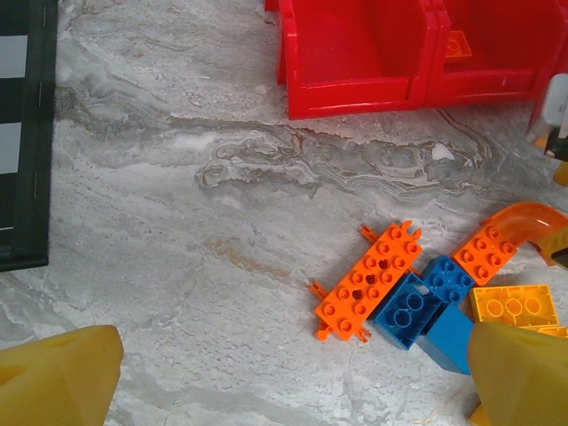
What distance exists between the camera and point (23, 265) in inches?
9.97

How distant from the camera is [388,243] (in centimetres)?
26.9

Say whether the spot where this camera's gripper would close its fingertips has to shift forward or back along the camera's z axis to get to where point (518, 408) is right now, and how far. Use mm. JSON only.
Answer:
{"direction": "back", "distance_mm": 19}

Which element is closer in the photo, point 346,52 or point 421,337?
point 421,337

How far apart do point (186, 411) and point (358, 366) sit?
0.416 feet

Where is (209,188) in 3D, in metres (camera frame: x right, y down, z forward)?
(-0.066, -0.021, 0.292)

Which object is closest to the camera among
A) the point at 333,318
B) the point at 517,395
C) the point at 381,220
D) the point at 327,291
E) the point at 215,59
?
the point at 517,395

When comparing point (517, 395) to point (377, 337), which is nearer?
point (517, 395)

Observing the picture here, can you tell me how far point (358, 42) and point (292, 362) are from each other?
30.9 centimetres

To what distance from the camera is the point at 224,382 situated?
0.814 feet

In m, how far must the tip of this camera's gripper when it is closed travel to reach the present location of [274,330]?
0.178

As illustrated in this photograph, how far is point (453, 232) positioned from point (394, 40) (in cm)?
18.2

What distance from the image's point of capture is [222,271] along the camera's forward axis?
0.272 m

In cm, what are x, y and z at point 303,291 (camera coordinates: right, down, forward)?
(1.2, 6.1, 27.3)

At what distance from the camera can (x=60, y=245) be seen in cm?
26.5

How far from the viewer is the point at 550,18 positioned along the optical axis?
0.969ft

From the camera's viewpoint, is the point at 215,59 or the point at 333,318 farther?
the point at 215,59

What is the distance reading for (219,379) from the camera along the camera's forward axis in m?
0.248

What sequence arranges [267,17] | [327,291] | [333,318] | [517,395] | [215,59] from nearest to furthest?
[517,395] → [333,318] → [327,291] → [215,59] → [267,17]

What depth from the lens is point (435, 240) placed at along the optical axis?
298 millimetres

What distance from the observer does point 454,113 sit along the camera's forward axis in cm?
34.1

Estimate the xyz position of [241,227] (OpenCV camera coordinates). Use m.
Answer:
(-0.038, 0.011, 0.284)

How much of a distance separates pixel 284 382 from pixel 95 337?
0.198m

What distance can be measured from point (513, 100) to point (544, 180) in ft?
0.267

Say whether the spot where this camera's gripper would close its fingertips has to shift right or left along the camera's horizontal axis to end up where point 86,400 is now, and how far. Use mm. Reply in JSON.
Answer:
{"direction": "left", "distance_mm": 48}

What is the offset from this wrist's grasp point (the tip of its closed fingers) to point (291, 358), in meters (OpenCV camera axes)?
(0.001, 0.073, 0.164)

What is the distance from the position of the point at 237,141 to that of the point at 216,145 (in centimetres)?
1.8
